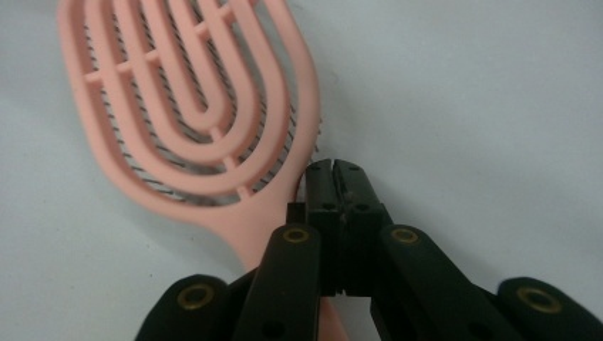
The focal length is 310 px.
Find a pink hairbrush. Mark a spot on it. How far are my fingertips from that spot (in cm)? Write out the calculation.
Where the fingertips would meet: at (325, 188), depth ~ 11.2 cm
Pink hairbrush: at (198, 74), depth ~ 8.7 cm
Ahead = object depth - fingertip depth = 8.7 - 11.2 = -2.5 cm
Right of the fingertips ~ -3.8 cm
Down from the fingertips ~ -3.4 cm
Straight-line distance = sqrt(ahead**2 + right**2 + down**2) = sqrt((-2.5)**2 + (-3.8)**2 + (-3.4)**2) = 5.7 cm
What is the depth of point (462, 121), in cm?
13.6
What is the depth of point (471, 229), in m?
0.123
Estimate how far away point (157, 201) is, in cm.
8.6
